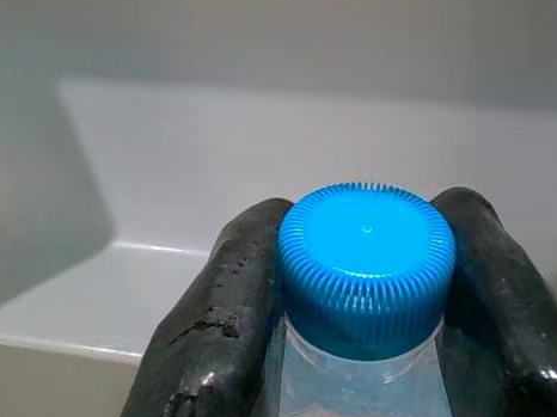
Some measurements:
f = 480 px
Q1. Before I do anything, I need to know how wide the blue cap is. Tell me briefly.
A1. Maybe 0.026 m.

